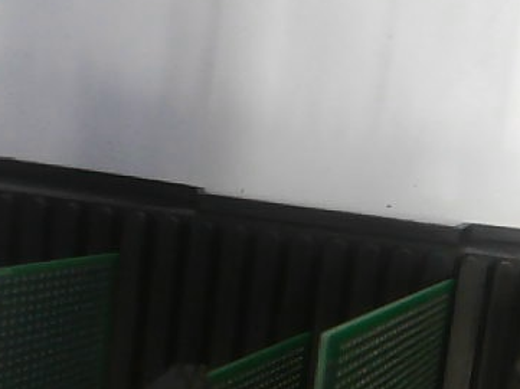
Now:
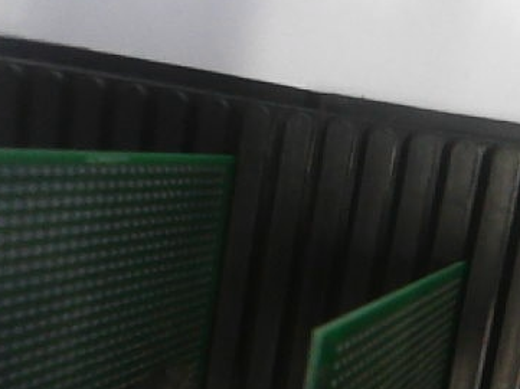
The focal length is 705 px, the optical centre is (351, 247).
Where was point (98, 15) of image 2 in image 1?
[21, 131]
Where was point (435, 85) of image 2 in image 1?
[301, 180]
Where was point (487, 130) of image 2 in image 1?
[341, 218]
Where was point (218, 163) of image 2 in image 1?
[101, 262]
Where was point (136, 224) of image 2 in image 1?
[21, 321]
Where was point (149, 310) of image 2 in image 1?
[39, 386]
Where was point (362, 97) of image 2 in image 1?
[240, 192]
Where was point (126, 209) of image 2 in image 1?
[11, 311]
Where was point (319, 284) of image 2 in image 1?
[191, 356]
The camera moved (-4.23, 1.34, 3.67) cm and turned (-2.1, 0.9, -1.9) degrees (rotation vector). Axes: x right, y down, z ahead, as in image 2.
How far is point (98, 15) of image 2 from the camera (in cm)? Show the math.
Same point in image 1: (21, 131)
Lens distortion: small
With the camera's turn undone = (21, 131) rotated by (2.1, -0.9, 1.9) degrees = (10, 92)
Disparity in x = 10 - 98 = -88 px
Pixels from centre = 10 - 351 = -341 px
Depth = (focal length × move right - pixels from centre × move ahead) / disparity = (705 × (-4.23) - (-341) × 3.67) / (-88) = (-2982.15 - (-1251.47)) / (-88) = -1730.68 / (-88) = 19.7 cm
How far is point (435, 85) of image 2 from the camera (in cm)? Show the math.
Same point in image 1: (301, 180)
Lens distortion: small
With the camera's turn undone = (301, 180) rotated by (2.1, -0.9, 1.9) degrees = (292, 152)
Disparity in x = 292 - 435 = -143 px
Pixels from centre = 292 - 351 = -59 px
Depth = (focal length × move right - pixels from centre × move ahead) / disparity = (705 × (-4.23) - (-59) × 3.67) / (-143) = (-2982.15 - (-216.53)) / (-143) = -2765.62 / (-143) = 19.3 cm
